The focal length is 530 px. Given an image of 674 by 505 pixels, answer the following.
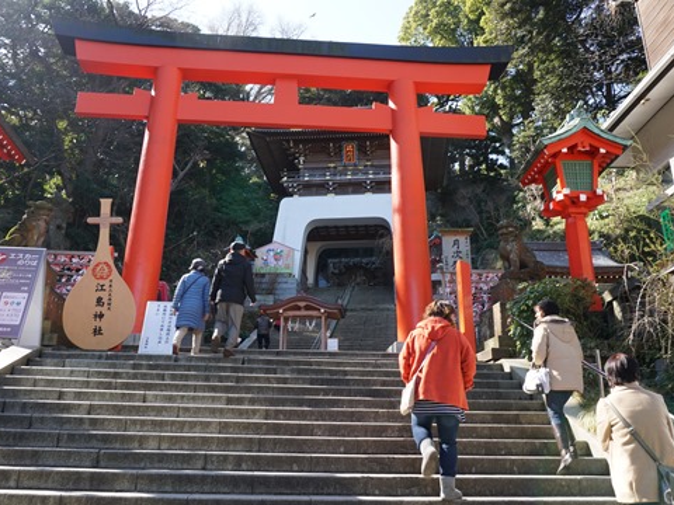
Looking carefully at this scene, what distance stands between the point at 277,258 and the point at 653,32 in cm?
1252

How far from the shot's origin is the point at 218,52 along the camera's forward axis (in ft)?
33.4

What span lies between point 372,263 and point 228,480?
2271cm

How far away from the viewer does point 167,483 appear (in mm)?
3877

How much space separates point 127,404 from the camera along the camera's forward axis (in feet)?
16.6

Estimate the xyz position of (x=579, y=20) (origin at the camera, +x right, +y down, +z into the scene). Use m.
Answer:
(8.13, -7.81, 18.18)

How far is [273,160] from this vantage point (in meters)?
22.2

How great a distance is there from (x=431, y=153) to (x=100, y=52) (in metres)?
12.2

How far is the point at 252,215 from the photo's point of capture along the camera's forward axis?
2506 centimetres

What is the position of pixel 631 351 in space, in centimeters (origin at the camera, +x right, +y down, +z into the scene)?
(374, 126, 691)

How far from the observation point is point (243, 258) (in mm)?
6926

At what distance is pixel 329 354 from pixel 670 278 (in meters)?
4.37

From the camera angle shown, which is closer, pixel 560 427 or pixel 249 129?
pixel 560 427

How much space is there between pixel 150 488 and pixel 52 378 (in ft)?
8.18

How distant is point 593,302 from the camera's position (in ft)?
24.7

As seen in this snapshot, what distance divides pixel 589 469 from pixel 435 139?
48.1 feet

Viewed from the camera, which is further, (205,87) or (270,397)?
(205,87)

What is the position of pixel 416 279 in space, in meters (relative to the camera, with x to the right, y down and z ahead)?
(1.32, 0.46, 8.95)

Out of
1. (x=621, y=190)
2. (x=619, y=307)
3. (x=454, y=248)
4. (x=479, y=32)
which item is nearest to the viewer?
(x=619, y=307)

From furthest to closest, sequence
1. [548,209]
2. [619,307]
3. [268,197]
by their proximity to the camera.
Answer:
[268,197] > [548,209] > [619,307]

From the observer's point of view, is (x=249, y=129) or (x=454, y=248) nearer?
(x=454, y=248)

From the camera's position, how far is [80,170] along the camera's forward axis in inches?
784

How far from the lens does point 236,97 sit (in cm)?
2640
